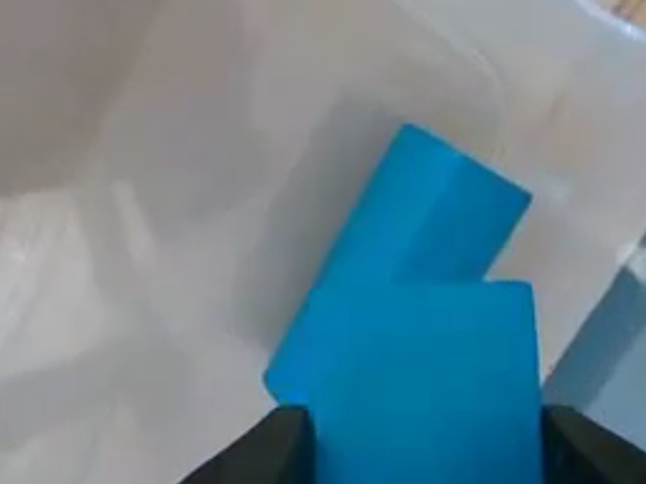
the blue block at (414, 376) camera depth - 10.3 centimetres.
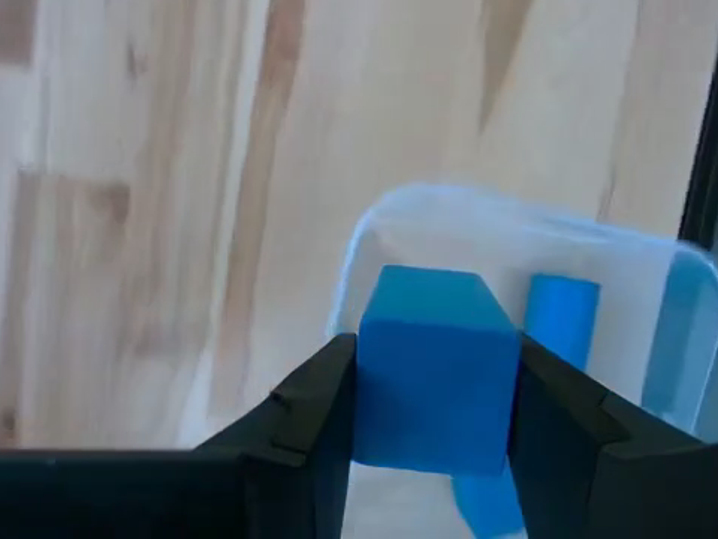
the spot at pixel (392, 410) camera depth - 8.9 centimetres.
